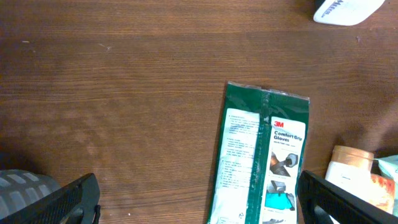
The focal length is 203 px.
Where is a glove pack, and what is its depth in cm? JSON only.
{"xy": [261, 163], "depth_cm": 30.3}
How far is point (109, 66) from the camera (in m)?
0.320
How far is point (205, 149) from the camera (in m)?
0.315
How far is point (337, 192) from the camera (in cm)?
7.4
